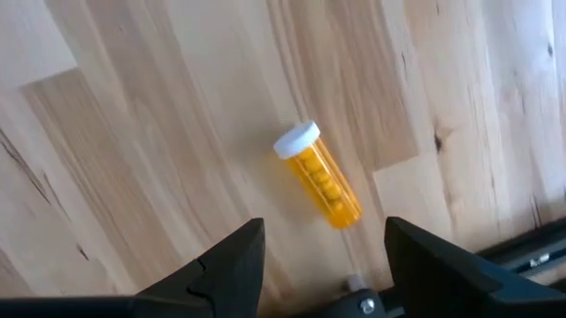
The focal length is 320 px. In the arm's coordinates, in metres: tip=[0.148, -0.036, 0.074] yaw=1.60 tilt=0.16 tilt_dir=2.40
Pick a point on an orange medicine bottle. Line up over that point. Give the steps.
Orange medicine bottle: pixel (299, 146)
Spot straight below the gripper: (304, 177)
Gap right in the image ≈ -0.003 m
Gap up in the image ≈ 0.018 m
Image right, in the arm's axes = (cos(yaw), sin(yaw)) = (cos(1.60), sin(1.60)) = (-0.029, 1.000)
Image up, in the arm's axes = (-sin(yaw), cos(yaw)) = (-1.000, -0.029)
Move = gap right × image right + gap up × image up = -0.003 × (-0.029, 1.000) + 0.018 × (-1.000, -0.029) = (-0.018, -0.004) m
Goal = tip + move = (0.148, -0.036) + (-0.018, -0.004) = (0.130, -0.040) m
Length of the move = √((-0.018)² + (-0.004)²) = 0.018 m
Lined up to begin with (within 0.02 m)? 0.018 < 0.02, so yes
